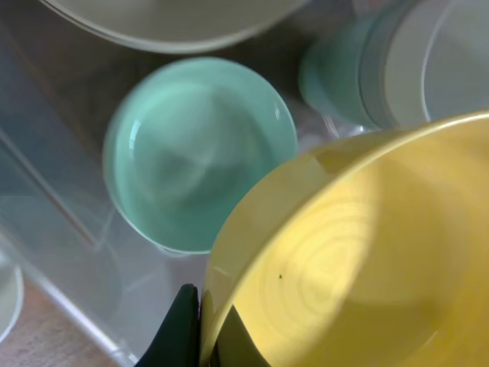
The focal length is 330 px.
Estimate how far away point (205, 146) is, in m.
0.201
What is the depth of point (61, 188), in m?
0.240
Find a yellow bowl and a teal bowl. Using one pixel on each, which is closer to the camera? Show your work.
Yellow bowl: at (369, 268), depth ≈ 12.8 cm
Teal bowl: at (201, 136), depth ≈ 19.8 cm
Depths: 12.8 < 19.8
Closer to the camera: yellow bowl
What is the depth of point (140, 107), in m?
0.179
